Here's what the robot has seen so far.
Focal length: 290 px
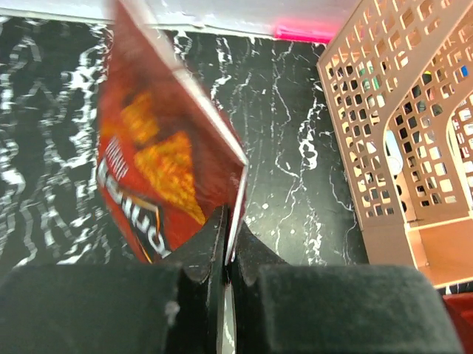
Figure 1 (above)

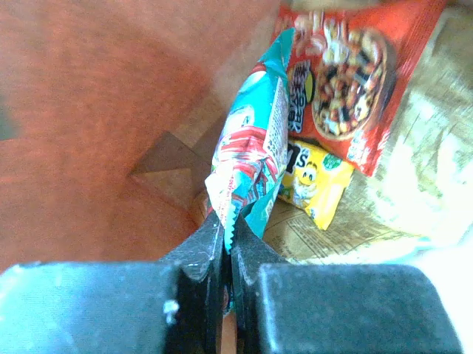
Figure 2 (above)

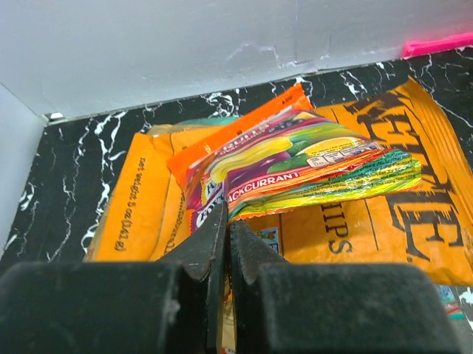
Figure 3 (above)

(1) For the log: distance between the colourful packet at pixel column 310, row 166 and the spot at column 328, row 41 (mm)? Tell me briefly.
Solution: Roughly 307 millimeters.
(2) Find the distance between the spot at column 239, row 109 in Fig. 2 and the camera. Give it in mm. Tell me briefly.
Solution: Roughly 144 millimeters.
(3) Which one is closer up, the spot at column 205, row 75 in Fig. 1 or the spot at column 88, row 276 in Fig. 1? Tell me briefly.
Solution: The spot at column 88, row 276 in Fig. 1, I think.
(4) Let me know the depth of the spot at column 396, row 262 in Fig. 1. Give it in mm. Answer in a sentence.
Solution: That's 321 millimeters.
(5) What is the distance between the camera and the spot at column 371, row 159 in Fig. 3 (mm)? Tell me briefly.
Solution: Approximately 126 millimeters.
